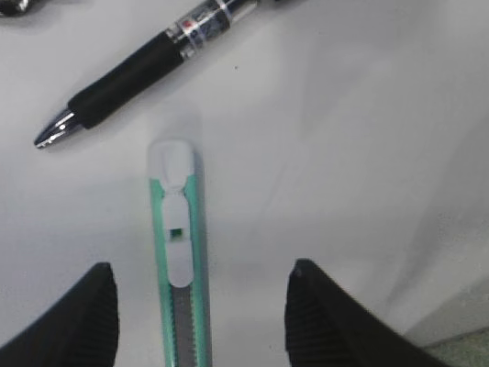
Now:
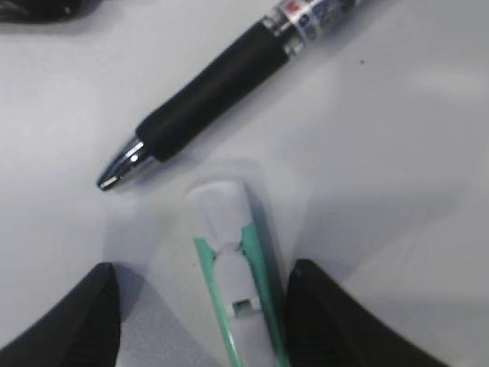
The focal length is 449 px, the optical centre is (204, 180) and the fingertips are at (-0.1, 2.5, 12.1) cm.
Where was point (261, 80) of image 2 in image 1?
[165, 73]
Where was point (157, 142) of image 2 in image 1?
[84, 114]
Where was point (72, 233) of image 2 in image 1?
[11, 181]
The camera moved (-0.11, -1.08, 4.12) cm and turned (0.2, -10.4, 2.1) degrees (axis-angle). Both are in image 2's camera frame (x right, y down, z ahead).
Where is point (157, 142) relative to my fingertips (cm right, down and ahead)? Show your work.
Same point in image 1: (84, 114)
Lens distortion: small
With the camera's turn undone = (84, 114) rotated by (-0.2, 10.4, -2.1) degrees = (166, 120)
Parallax in y = 120 − 142 = -22 px
Pixels from centre = 120 − 180 = -60 px
Depth = (focal length × move down − pixels from centre × move ahead) ÷ parallax = (449 × (-1.08) − (-60) × 4.12) ÷ (-22) = (-484.92 − (-247.2)) ÷ (-22) = -237.72 ÷ (-22) = 10.8 cm
Right of the camera = (x − centre x) × depth ÷ focal length = (157 − 204) × 10.8 ÷ 449 = -1.1 cm
Down from the camera = (y − centre y) × depth ÷ focal length = (142 − 180) × 10.8 ÷ 449 = -0.9 cm
From the fingertips = (right, down, depth) − fingertips = (-1.1, -0.9, 10.8) − (-0.1, 2.5, 12.1) = (-1.0, -3.4, -1.3) cm
Is that point where the fingertips would close? no
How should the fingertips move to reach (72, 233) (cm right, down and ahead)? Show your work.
Same point in image 1: (11, 181)
Lens distortion: small
With the camera's turn undone = (11, 181) rotated by (-0.2, 10.4, -2.1) degrees = (102, 188)
Parallax in y = 188 − 233 = -45 px
Pixels from centre = 188 − 180 = 8 px
Depth = (focal length × move down − pixels from centre × move ahead) ÷ parallax = (449 × (-1.08) − 8 × 4.12) ÷ (-45) = (-484.92 − 32.96) ÷ (-45) = -517.88 ÷ (-45) = 11.5 cm
Right of the camera = (x − centre x) × depth ÷ focal length = (72 − 204) × 11.5 ÷ 449 = -3.4 cm
Down from the camera = (y − centre y) × depth ÷ focal length = (233 − 180) × 11.5 ÷ 449 = 1.4 cm
From the fingertips = (right, down, depth) − fingertips = (-3.4, 1.4, 11.5) − (-0.1, 2.5, 12.1) = (-3.3, -1.1, -0.6) cm
Is that point where the fingertips would close? maybe
